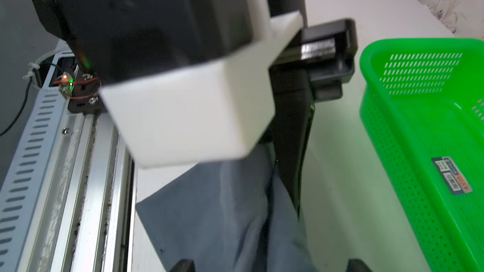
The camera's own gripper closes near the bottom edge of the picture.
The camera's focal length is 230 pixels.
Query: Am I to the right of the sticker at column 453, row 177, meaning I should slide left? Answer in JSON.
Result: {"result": false}
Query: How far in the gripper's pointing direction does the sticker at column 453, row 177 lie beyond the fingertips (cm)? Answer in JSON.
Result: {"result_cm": 22}
